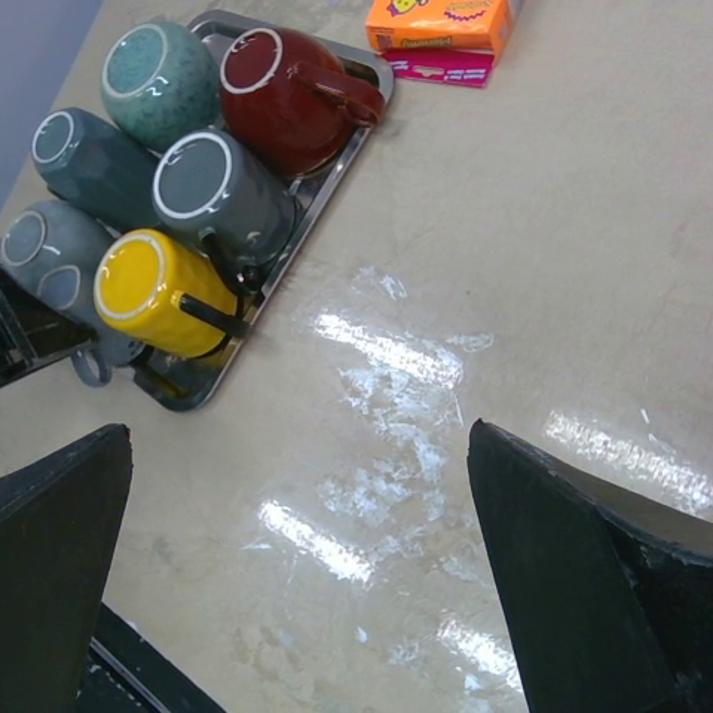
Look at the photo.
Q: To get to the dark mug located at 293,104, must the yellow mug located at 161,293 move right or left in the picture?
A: Right
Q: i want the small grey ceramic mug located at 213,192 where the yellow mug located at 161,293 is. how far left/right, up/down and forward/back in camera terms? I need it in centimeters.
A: Left 3.9 cm, down 7.4 cm, forward 0.2 cm
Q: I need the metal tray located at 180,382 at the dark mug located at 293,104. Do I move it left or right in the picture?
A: Right
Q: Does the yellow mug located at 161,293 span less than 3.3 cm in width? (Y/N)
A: N
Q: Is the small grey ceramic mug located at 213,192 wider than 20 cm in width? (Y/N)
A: N
